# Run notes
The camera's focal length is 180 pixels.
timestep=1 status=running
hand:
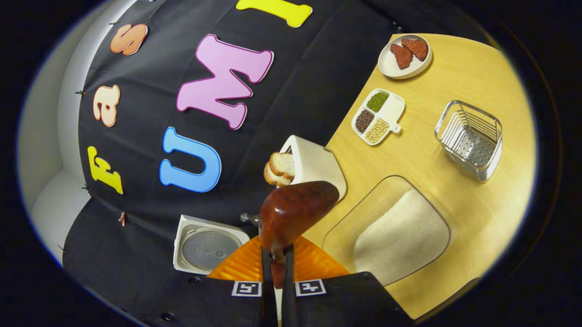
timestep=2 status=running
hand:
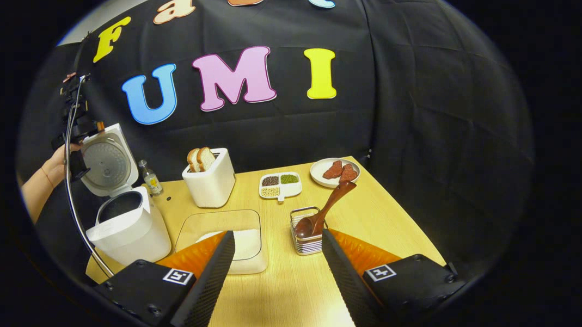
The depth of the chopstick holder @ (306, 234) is 35.9 centimeters.
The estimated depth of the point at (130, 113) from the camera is 54.2 centimeters.
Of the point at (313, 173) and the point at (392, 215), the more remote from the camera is the point at (313, 173).
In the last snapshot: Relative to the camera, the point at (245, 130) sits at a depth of 77.2 centimeters.
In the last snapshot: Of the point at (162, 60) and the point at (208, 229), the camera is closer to the point at (208, 229).
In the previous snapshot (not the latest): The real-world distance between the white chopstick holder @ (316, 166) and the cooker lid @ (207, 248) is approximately 41.6 centimeters.
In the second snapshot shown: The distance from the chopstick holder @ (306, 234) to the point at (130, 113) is 95.2 centimeters.
